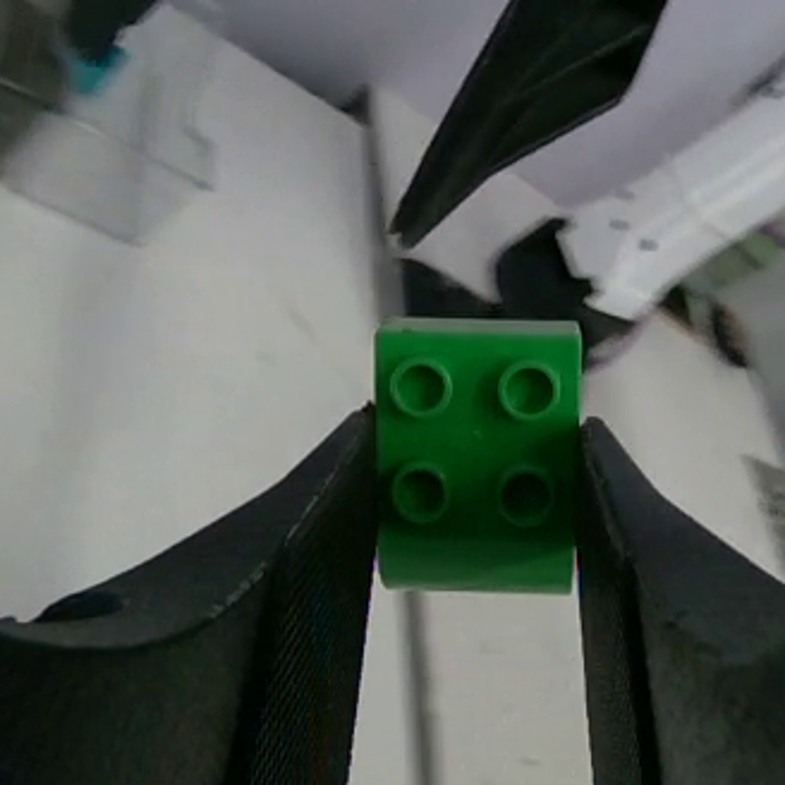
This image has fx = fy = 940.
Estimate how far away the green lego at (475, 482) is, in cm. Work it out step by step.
True size ≈ 4.3 cm
Endpoints: (473, 590), (479, 323)
Size in the image = √((479 - 473)² + (590 - 323)²) = 267 px
Distance from the camera = focal length × true size / size in the image = 940 × 4.3 / 267 = 15.1 cm
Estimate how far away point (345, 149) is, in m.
0.743
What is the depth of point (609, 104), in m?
0.238
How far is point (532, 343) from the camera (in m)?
0.143
